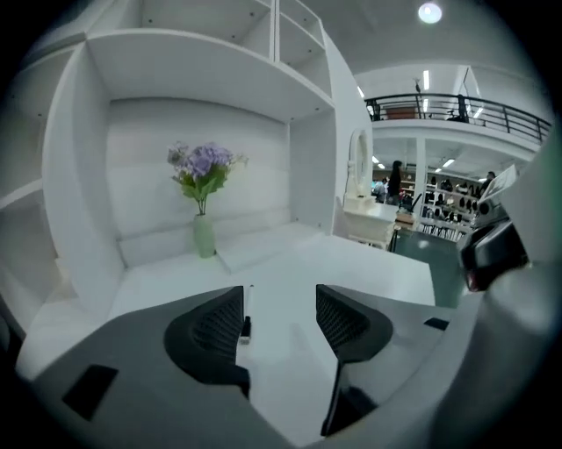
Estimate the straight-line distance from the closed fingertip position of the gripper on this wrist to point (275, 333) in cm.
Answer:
12.3

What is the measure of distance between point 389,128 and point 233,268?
476.3cm

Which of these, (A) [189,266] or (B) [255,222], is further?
(B) [255,222]

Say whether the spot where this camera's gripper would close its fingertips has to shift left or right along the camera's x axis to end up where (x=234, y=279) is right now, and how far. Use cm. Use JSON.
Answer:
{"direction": "left", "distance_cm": 11.2}

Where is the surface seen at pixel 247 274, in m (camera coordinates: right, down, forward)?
(-0.080, 0.122, 0.302)

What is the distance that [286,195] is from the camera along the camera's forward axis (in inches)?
25.95

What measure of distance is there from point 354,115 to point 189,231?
72.94 inches

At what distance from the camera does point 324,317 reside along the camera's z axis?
7.5 centimetres

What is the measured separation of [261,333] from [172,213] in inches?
16.30

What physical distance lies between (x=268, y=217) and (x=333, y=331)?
55.8 centimetres

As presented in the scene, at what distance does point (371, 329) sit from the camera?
36 mm

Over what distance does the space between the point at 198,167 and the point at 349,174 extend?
1305mm

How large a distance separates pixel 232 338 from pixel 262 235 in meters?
0.445

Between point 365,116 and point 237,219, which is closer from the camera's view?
point 237,219

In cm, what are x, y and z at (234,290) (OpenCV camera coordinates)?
(-3.2, 4.7, 8.3)

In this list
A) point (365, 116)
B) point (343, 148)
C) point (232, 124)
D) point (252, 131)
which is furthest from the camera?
point (365, 116)

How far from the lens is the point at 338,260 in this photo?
1.153 ft

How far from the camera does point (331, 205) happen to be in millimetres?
520

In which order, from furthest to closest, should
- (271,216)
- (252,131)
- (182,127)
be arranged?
1. (271,216)
2. (252,131)
3. (182,127)

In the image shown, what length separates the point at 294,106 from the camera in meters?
0.411

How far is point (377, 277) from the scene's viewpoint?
26.9cm

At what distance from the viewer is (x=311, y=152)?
0.527 meters

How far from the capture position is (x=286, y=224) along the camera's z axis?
0.646 meters

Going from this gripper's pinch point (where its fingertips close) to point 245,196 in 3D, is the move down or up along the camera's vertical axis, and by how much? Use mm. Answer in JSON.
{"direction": "up", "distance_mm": 160}

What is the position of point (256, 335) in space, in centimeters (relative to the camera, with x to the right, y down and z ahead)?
(-3.5, 16.4, 15.9)

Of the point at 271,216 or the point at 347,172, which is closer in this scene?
the point at 271,216

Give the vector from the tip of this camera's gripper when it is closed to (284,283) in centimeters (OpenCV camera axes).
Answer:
(0.1, 7.7, 16.2)
